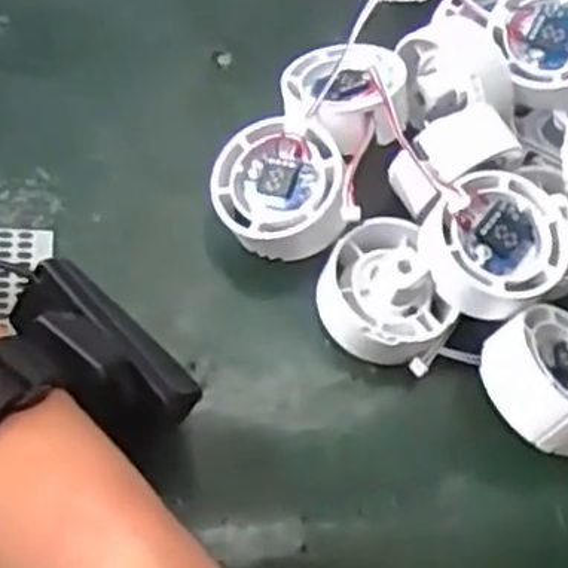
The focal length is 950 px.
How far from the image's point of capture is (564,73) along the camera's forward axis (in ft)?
1.305

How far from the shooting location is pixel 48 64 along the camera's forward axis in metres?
0.424

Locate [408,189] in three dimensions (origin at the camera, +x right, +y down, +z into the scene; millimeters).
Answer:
(52, -40, 396)

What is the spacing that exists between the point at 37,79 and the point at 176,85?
0.202ft

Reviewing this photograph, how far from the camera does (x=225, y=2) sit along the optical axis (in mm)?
458

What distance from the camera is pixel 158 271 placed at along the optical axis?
1.270ft

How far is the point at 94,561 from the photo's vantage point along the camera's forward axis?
0.836ft

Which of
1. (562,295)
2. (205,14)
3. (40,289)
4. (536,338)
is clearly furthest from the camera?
(205,14)

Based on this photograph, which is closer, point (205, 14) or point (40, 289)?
point (40, 289)

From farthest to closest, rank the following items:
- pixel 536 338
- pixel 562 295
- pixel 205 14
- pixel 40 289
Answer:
pixel 205 14 → pixel 562 295 → pixel 536 338 → pixel 40 289

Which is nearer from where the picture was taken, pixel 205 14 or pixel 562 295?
pixel 562 295

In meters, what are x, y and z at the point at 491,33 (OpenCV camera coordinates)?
(0.091, -0.110, 0.408)

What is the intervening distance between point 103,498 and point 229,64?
9.39 inches

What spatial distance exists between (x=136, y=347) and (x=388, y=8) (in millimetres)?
244

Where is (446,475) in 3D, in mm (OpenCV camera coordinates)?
(61, 71, 367)

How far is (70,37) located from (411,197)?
7.01 inches

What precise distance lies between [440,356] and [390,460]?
4.7 centimetres

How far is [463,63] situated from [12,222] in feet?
0.664

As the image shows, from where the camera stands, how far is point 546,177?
1.354ft

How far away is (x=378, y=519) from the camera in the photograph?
0.358 metres

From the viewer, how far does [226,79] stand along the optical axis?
1.431ft

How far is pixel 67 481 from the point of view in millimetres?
267
